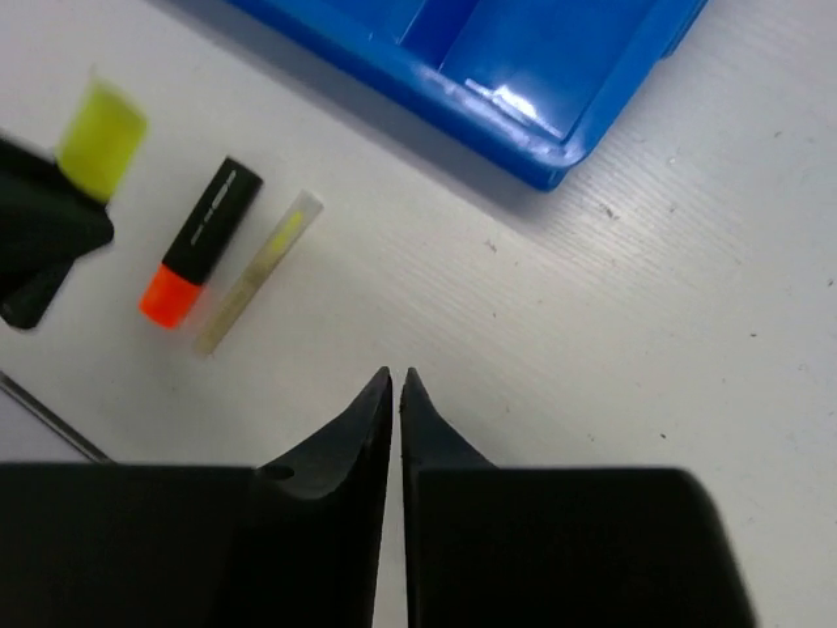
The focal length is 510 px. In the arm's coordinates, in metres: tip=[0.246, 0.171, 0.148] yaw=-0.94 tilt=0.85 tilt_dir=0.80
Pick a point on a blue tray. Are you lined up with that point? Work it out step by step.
Blue tray: at (527, 79)
Spot straight below the gripper: (454, 339)
Gap right in the picture: about 0.037 m
Gap up in the picture: about 0.135 m
Picture right, in the arm's axes = (cos(yaw), sin(yaw)) = (cos(-0.94), sin(-0.94)) = (0.590, -0.808)
Picture up, in the arm's axes = (-sin(yaw), cos(yaw)) = (0.808, 0.590)
Move = gap right * picture right + gap up * picture up = 0.037 * (0.590, -0.808) + 0.135 * (0.808, 0.590) = (0.131, 0.050) m
New position = tip + move = (0.246, 0.171) + (0.131, 0.050) = (0.377, 0.221) m
Length of the move = sqrt(0.131^2 + 0.050^2) = 0.140 m
Lined up (within 0.02 m)? 0.140 >= 0.02, so no
